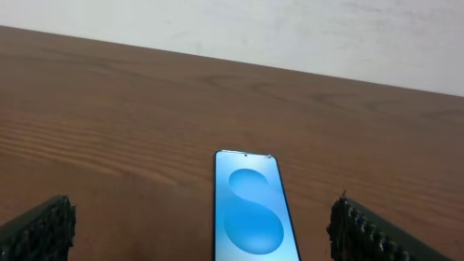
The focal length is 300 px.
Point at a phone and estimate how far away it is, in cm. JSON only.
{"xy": [255, 249], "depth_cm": 25.9}
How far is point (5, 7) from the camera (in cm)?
61.7
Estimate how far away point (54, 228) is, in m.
0.083
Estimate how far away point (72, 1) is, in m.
0.596
